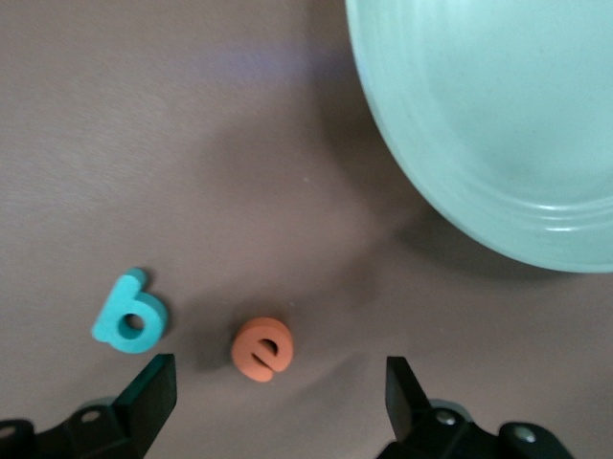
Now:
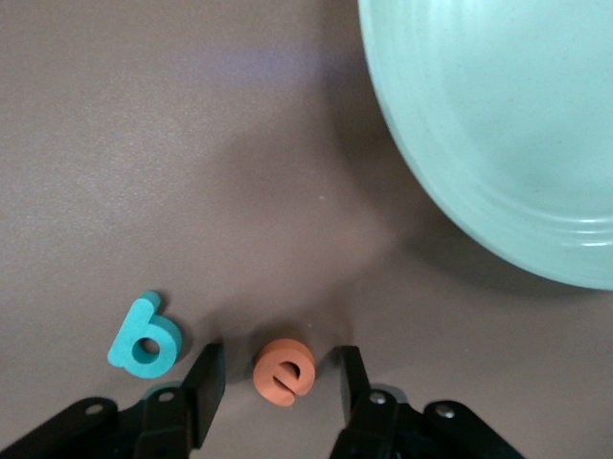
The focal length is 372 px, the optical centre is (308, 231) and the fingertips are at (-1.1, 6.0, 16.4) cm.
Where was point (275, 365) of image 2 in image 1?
[254, 343]
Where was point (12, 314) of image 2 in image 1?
out of view
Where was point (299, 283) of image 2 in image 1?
[281, 263]
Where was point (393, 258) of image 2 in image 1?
[373, 240]
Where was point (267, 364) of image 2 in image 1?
[246, 342]
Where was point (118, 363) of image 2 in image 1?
[102, 339]
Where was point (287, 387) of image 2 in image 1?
[266, 364]
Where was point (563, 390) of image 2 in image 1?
[531, 368]
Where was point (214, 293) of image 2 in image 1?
[199, 271]
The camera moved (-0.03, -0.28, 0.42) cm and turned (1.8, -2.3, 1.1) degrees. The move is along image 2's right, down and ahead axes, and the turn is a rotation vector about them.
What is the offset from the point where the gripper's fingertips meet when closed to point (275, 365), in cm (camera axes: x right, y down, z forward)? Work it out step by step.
Same point in image 1: (254, 343)
Lens distortion: small
With the camera's turn undone = (254, 343) rotated by (-1.8, 2.3, -1.1) degrees = (271, 356)
Shift in y = 356 - 365 = -9 px, too small to triangulate
Depth by eye ≈ 14.6 cm
Right of the camera = (x - centre x) · depth / focal length = (275 - 308) · 14.6 / 372 = -1.3 cm
Down from the camera = (y - centre y) · depth / focal length = (365 - 231) · 14.6 / 372 = 5.3 cm
Offset = (right, down, depth) - fingertips = (-1.3, 5.3, 14.6) - (-1.1, 6.0, 16.4) = (-0.2, -0.7, -1.8) cm
Between the fingers? yes
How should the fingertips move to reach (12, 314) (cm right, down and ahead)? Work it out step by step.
Same point in image 1: out of view, so can't triangulate
Depth by eye ≈ 14.6 cm
Right of the camera ≈ -11.8 cm
Down from the camera ≈ 3.3 cm
Offset = (right, down, depth) - fingertips = (-11.8, 3.3, 14.6) - (-1.1, 6.0, 16.4) = (-10.7, -2.7, -1.8) cm
Between the fingers? no
